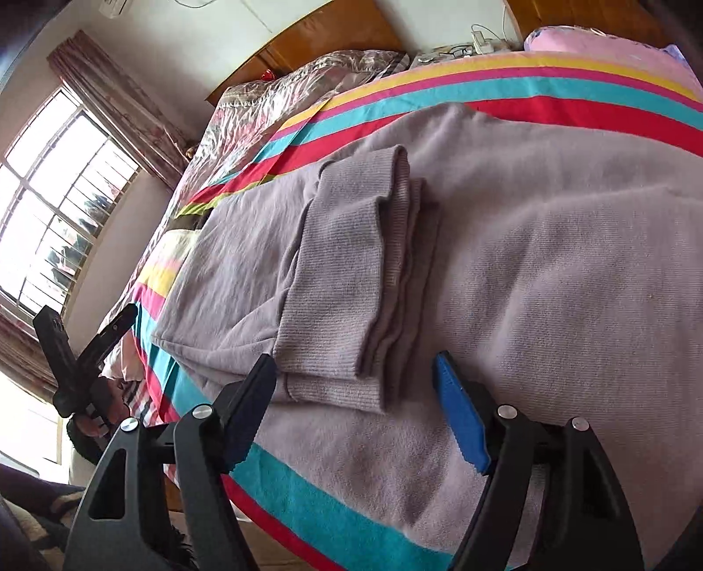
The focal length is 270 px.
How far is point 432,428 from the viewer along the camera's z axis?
0.347 ft

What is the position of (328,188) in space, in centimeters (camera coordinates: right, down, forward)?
(-1.6, -6.5, 16.4)

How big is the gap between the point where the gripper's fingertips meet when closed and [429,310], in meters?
0.046

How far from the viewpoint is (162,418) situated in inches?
9.49

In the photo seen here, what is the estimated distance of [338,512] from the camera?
11.1 centimetres

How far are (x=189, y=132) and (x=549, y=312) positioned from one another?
2.879 metres

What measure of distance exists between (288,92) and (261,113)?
0.764 ft

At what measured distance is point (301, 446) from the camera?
136 mm

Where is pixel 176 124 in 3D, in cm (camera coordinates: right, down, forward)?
(-173.1, -161.6, 183.1)

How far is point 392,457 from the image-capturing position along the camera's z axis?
0.356 feet

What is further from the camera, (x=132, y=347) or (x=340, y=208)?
(x=132, y=347)

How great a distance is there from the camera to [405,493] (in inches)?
3.82

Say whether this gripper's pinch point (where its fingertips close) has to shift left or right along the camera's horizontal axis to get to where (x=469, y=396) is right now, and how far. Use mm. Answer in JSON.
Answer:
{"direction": "right", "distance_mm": 38}

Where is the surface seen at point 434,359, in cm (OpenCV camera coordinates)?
(3.5, 3.0, 11.3)

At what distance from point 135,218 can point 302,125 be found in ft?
6.895

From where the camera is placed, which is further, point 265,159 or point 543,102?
point 265,159

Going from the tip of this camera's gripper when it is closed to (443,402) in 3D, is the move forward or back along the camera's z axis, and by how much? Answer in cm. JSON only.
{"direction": "back", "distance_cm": 3.0}

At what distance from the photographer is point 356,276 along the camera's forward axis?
0.128 metres

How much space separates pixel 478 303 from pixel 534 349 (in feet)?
0.116

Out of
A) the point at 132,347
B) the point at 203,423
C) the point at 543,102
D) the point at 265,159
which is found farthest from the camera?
the point at 132,347

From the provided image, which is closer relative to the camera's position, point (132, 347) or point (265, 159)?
point (265, 159)

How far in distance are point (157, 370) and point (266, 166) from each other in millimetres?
359

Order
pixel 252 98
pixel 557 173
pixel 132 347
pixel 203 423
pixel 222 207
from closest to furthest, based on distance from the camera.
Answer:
pixel 203 423, pixel 557 173, pixel 222 207, pixel 132 347, pixel 252 98

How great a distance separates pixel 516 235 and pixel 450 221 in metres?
0.041

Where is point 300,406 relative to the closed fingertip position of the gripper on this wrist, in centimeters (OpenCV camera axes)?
(-3.3, 3.3, 1.9)

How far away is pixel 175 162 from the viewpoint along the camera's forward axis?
5.492 ft

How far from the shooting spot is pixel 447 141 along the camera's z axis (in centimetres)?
17.7
